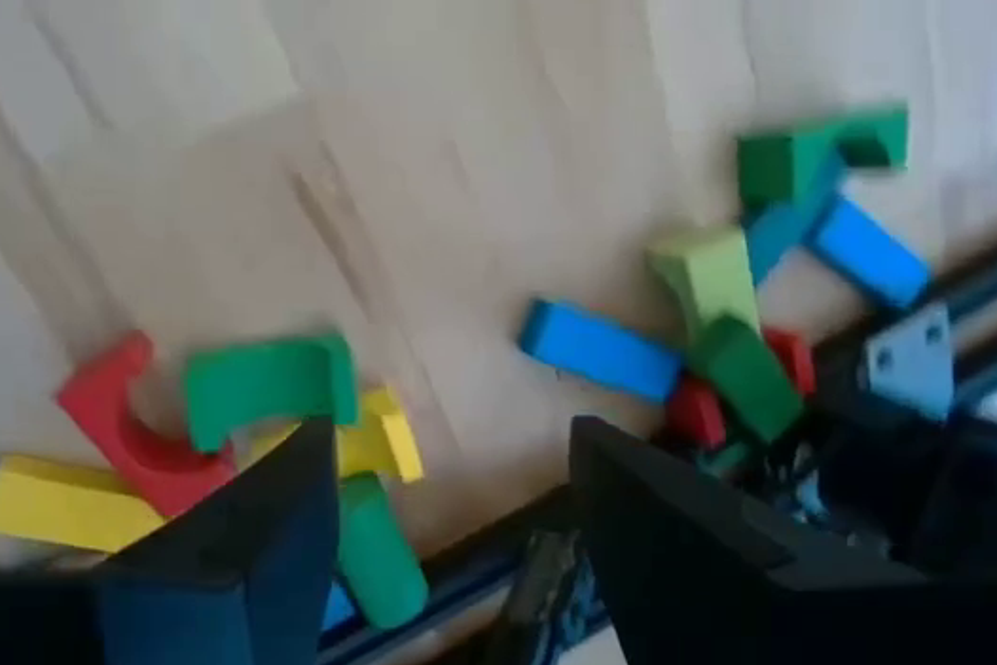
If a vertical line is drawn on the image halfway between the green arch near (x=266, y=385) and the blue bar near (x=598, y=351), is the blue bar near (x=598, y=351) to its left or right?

right

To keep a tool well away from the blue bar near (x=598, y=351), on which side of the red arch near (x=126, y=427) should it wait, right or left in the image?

left

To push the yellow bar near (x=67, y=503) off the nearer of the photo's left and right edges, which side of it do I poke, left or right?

right

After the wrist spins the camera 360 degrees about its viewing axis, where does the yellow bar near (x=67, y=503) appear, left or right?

left

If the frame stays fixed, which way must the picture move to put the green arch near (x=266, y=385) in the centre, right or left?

right

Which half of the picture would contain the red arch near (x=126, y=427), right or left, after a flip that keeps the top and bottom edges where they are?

right

